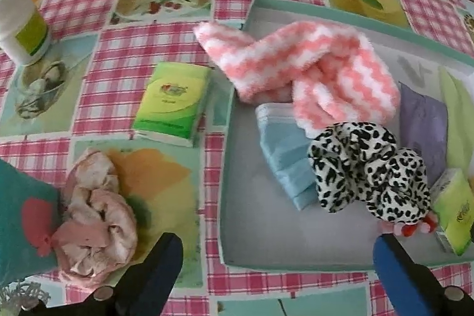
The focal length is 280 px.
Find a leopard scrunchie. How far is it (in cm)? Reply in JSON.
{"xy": [368, 175], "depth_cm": 17.7}
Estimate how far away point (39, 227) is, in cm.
13.9
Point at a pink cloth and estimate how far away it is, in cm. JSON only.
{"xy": [96, 223], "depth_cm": 16.3}
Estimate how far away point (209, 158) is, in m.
0.209
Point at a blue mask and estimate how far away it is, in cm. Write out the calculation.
Position in the image: (282, 164)
Endpoints: (265, 104), (315, 203)
Size in pixels = √((315 − 265)² + (203 − 104)²) = 111 px
Real size ≈ 7.9 cm
Depth = focal length × real size ÷ size in pixels = 280 × 7.9 ÷ 111 = 19.9 cm
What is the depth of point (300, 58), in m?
0.195
